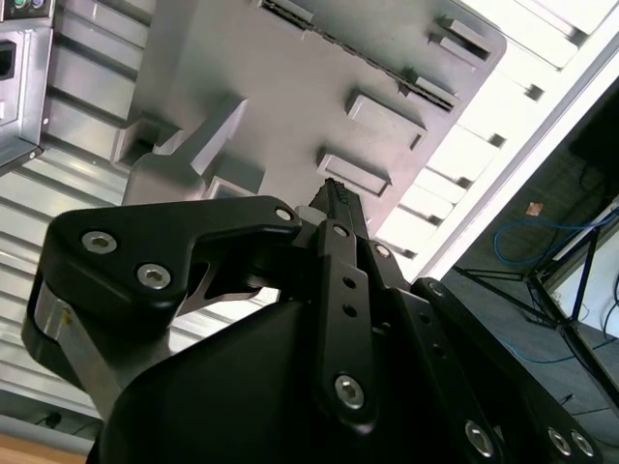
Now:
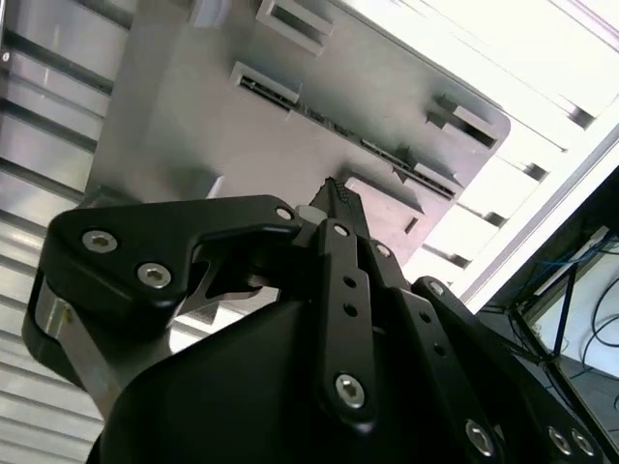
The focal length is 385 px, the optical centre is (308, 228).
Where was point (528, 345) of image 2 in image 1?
[547, 311]
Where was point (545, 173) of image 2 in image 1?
[542, 92]
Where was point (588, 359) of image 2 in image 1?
[609, 327]
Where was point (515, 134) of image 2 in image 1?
[512, 54]
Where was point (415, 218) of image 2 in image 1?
[419, 135]
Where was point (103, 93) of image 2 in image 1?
[142, 25]
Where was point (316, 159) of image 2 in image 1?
[329, 81]
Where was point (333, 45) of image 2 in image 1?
out of view
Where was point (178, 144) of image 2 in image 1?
[208, 70]
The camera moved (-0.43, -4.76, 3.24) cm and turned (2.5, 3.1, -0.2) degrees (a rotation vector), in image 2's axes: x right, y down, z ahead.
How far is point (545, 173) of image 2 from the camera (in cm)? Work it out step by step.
In image 1: (542, 92)
Lens distortion: small
Without the rotation = (542, 92) rotated by (-2.5, -3.1, 0.2) degrees = (512, 115)
Shift in y = 115 - 173 = -58 px
Pixels from centre = 115 - 228 = -113 px
Depth = (focal length * move down - pixels from centre * move ahead) / shift = (385 * (-4.76) - (-113) * 3.24) / (-58) = (-1832.6 - (-366.12)) / (-58) = -1466.48 / (-58) = 25.3 cm
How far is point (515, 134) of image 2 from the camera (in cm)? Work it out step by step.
In image 1: (512, 54)
Lens distortion: small
Without the rotation = (512, 54) rotated by (-2.5, -3.1, 0.2) degrees = (483, 79)
Shift in y = 79 - 134 = -55 px
Pixels from centre = 79 - 228 = -149 px
Depth = (focal length * move down - pixels from centre * move ahead) / shift = (385 * (-4.76) - (-149) * 3.24) / (-55) = (-1832.6 - (-482.76)) / (-55) = -1349.84 / (-55) = 24.5 cm
